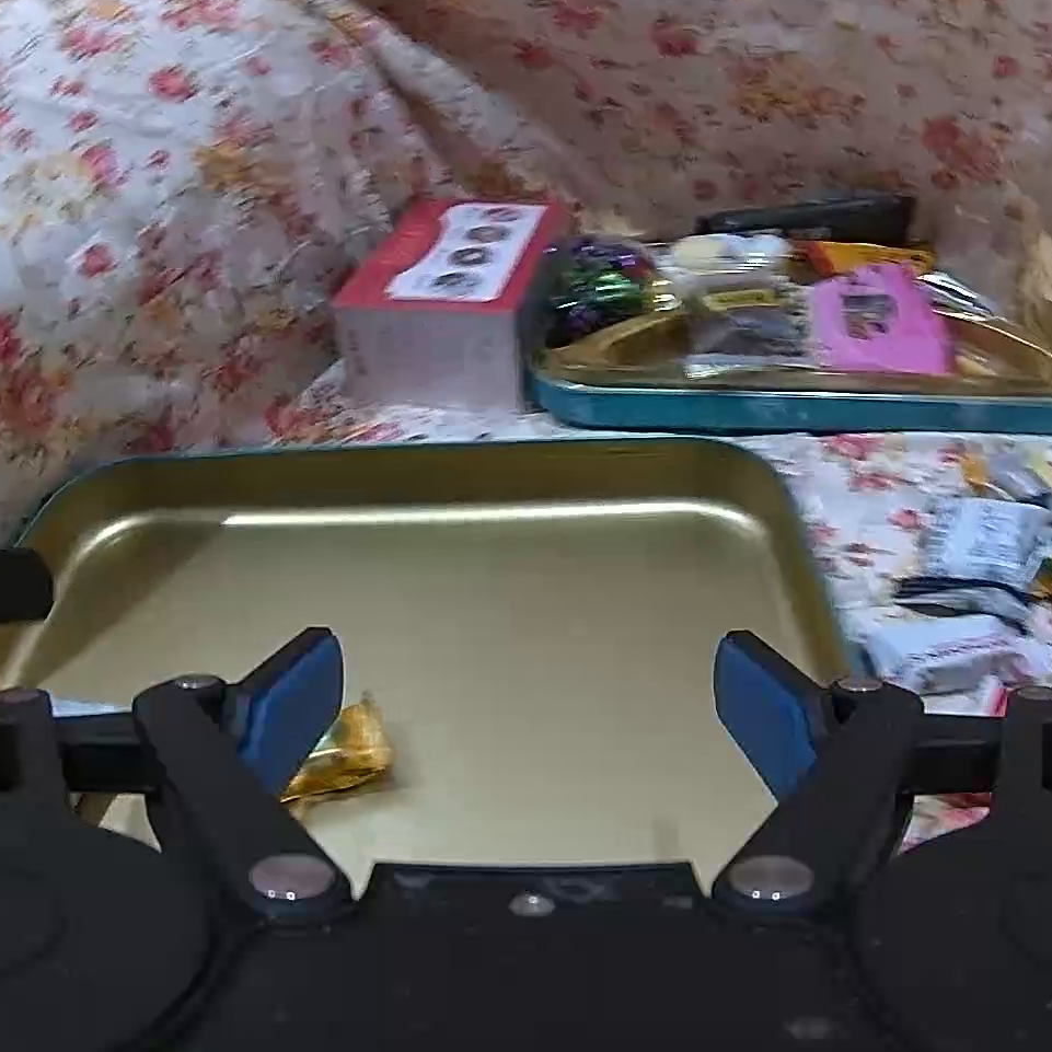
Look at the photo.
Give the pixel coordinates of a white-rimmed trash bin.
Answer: I can't answer that: there isn't a white-rimmed trash bin in the photo.
